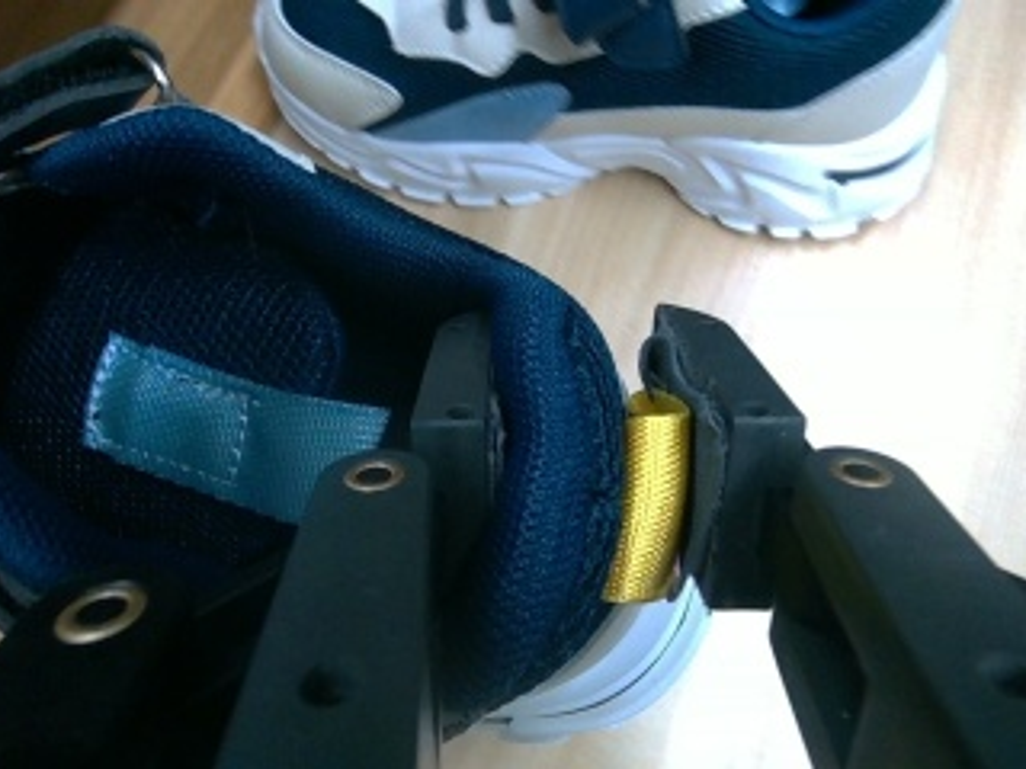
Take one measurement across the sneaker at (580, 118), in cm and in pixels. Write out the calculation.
True size ≈ 20.7 cm
Opposite edges: (286, 118), (937, 118)
Apparent size = 937 − 286 = 651 px
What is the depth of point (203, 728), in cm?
6.0
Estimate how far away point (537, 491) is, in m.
0.08
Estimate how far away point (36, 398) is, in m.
0.11
